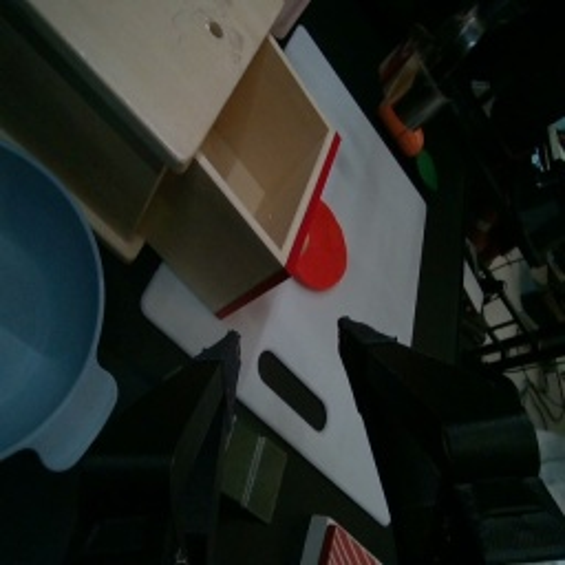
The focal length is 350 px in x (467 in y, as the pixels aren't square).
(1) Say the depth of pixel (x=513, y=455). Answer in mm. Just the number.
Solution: 58
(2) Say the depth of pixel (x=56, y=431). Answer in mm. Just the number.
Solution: 182
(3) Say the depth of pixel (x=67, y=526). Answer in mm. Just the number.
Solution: 179
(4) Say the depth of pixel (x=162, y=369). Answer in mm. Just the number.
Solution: 226
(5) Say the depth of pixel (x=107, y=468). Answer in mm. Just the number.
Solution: 58
